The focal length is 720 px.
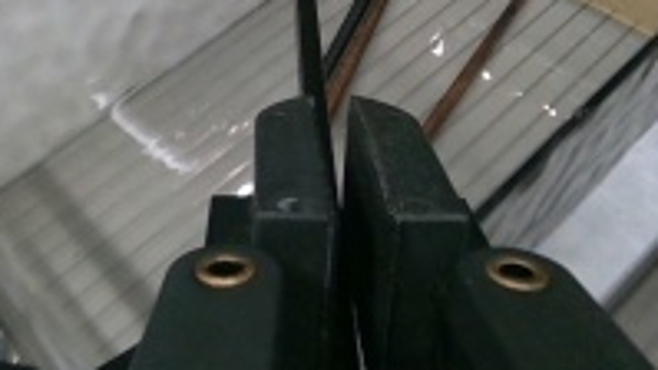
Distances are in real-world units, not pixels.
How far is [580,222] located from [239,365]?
208mm

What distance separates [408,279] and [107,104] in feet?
0.72

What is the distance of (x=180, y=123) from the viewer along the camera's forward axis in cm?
27.0

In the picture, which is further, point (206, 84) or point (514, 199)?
point (206, 84)

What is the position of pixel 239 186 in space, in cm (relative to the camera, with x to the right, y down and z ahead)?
(-3.2, 0.0, 25.3)

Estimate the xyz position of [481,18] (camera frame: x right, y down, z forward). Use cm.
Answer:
(6.2, -6.9, 29.6)

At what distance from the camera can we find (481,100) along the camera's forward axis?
27.3 cm

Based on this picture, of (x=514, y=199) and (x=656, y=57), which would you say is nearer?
(x=514, y=199)

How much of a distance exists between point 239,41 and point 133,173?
2.87 inches

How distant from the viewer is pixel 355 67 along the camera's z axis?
27.8cm

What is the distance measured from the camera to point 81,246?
244mm

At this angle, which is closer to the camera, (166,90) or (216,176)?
(216,176)

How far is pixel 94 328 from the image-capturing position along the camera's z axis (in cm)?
22.8

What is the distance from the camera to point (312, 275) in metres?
0.08

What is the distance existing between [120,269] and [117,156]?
0.05 metres

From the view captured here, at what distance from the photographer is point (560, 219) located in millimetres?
240

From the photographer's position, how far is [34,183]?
258mm

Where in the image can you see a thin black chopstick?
(309, 11)
